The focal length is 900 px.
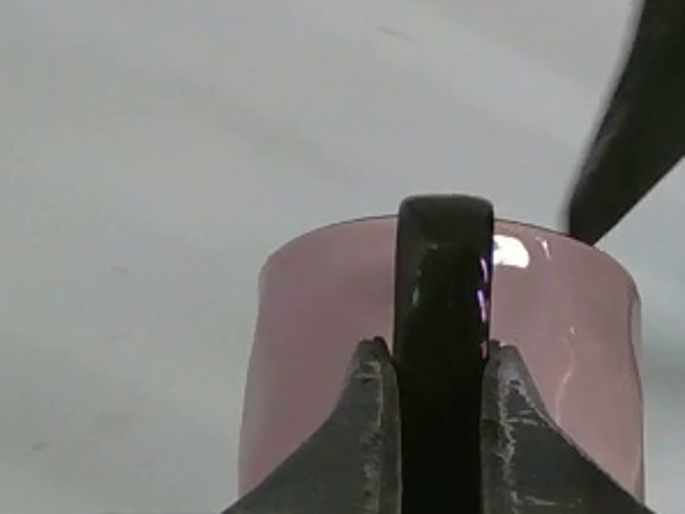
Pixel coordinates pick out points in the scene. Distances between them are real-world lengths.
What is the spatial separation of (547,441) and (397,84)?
1.668ft

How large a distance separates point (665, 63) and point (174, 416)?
1.242 ft

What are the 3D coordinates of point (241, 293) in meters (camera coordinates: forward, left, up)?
(0.529, 0.057, -0.020)

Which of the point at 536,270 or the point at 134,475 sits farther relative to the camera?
the point at 134,475

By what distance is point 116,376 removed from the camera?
0.51m

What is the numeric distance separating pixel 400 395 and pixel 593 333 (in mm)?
57

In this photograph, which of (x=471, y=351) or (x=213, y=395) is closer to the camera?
(x=471, y=351)

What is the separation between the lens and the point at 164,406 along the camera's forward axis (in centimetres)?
50.3

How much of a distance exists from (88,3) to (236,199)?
6.22 inches

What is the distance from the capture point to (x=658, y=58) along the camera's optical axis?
178mm

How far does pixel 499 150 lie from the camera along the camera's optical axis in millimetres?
582

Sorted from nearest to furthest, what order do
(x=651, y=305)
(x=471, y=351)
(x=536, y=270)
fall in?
(x=471, y=351), (x=536, y=270), (x=651, y=305)

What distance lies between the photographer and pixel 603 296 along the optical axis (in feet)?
0.54

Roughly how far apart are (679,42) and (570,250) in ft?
0.17

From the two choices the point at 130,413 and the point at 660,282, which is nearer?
the point at 130,413

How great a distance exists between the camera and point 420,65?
0.60 metres

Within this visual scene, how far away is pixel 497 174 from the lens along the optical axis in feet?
1.89

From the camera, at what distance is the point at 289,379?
0.554 ft

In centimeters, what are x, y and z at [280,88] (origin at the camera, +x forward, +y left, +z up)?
(57.7, 3.8, 10.7)

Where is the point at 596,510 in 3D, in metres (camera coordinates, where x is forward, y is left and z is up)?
(0.079, -0.023, -0.023)

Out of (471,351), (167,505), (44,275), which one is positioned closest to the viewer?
(471,351)

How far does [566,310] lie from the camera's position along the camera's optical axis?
0.16 m

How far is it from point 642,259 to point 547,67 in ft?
0.49
